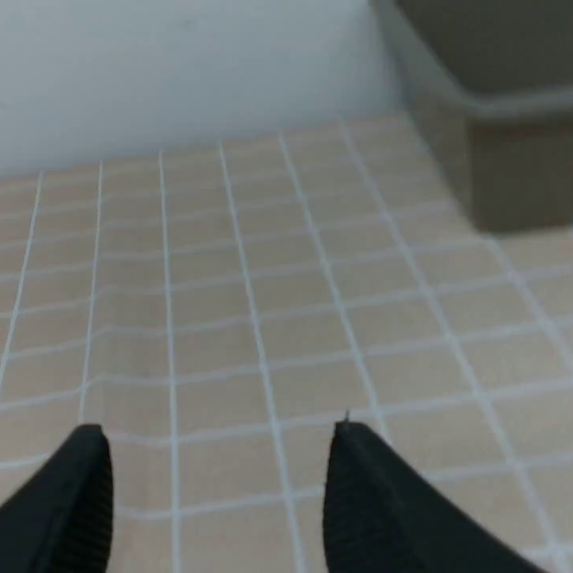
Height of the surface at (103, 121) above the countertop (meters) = 0.030
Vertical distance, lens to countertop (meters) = 0.255
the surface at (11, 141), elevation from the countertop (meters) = 0.023
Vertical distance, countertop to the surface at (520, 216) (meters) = 0.018
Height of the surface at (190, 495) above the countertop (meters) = 0.000
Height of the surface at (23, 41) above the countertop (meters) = 0.098
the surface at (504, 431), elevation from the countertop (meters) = 0.000
